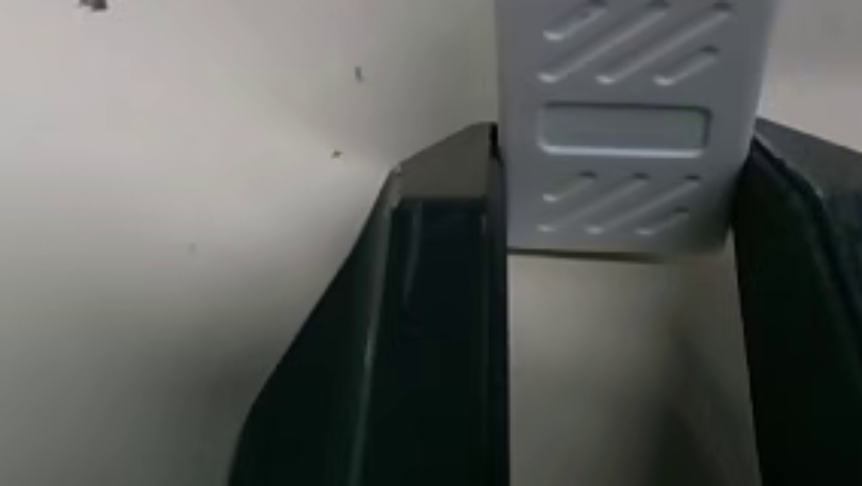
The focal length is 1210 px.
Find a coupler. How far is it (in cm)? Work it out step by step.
Pixel: (632, 50)
Edges: (495, 32), (771, 36)
Size in pixels = sqrt((771 - 495)^2 + (36 - 32)^2) = 276 px
Real size: about 1.9 cm
Distance = focal length * real size / size in pixels = 1210 * 1.9 / 276 = 8.3 cm
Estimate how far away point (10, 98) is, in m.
0.117
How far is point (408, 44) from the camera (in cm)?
12.3
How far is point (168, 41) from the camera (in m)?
0.123
